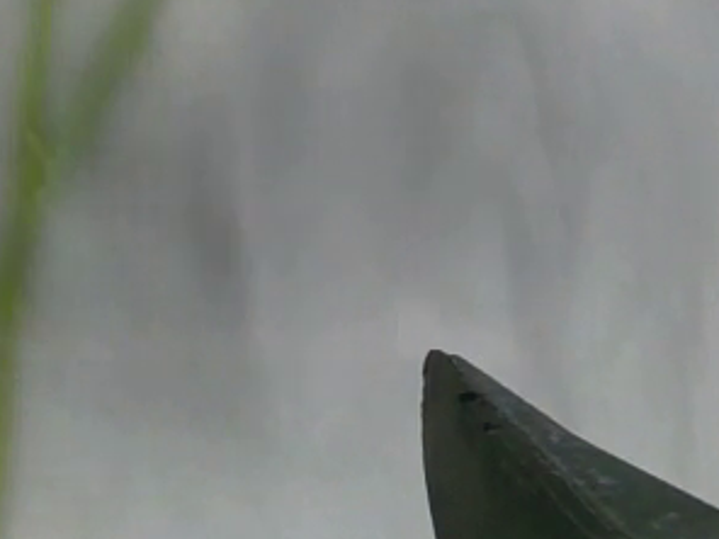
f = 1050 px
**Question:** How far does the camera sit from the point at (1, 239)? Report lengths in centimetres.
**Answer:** Roughly 22.1 cm.

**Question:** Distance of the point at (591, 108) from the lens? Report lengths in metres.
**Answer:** That's 0.232 m.

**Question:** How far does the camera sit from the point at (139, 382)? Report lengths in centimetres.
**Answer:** Roughly 22.8 cm from the viewpoint.

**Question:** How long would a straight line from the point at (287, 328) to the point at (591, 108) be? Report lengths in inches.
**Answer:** Looks like 3.2 in.

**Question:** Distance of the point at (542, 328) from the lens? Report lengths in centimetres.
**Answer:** The depth is 23.6 cm.

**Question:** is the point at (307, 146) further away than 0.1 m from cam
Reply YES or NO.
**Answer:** YES.

